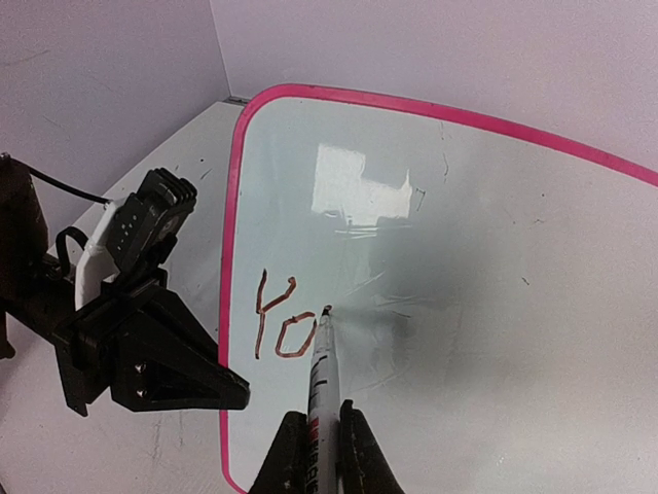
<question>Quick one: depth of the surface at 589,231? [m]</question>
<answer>approximately 0.11 m</answer>
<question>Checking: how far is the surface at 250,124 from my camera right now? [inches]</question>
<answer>approximately 6 in</answer>
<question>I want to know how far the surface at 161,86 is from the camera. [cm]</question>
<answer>approximately 57 cm</answer>
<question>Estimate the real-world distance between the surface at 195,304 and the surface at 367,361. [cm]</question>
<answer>approximately 27 cm</answer>
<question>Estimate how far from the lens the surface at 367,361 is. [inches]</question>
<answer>approximately 6 in</answer>
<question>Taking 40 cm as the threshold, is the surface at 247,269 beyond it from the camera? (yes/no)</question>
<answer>no</answer>
